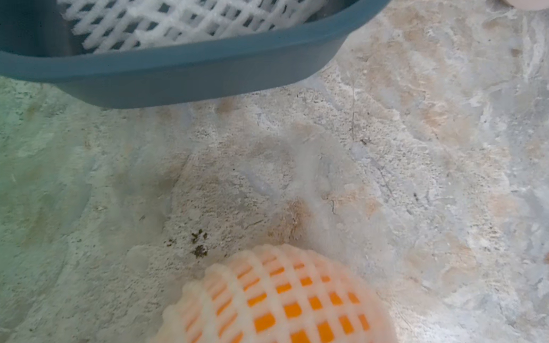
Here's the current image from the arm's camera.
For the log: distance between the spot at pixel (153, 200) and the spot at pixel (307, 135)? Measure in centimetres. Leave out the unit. 7.2
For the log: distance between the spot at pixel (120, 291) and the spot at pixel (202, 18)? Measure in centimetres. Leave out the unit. 10.9
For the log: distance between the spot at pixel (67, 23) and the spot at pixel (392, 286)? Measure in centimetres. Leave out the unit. 18.1
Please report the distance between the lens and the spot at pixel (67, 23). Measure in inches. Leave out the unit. 6.3
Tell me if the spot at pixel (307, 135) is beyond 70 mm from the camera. Yes.
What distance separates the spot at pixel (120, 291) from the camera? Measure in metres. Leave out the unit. 0.149
